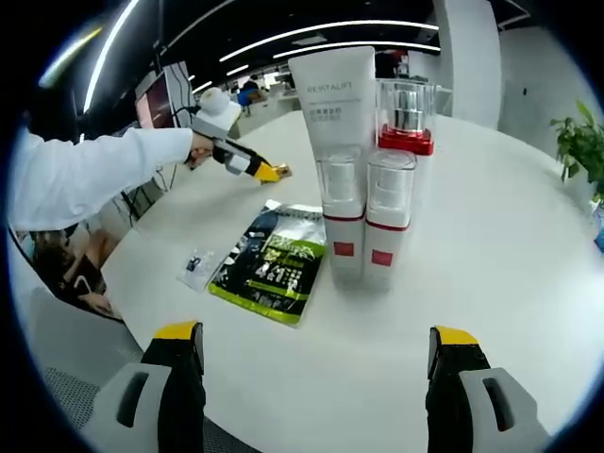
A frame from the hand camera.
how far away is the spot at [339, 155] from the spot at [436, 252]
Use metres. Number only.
0.159
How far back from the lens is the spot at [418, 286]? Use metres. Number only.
0.167
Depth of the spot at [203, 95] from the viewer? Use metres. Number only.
0.211
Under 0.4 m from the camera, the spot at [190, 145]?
yes
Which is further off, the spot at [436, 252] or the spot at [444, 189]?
spot at [444, 189]
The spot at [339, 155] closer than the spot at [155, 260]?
yes
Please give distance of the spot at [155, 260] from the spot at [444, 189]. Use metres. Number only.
0.494
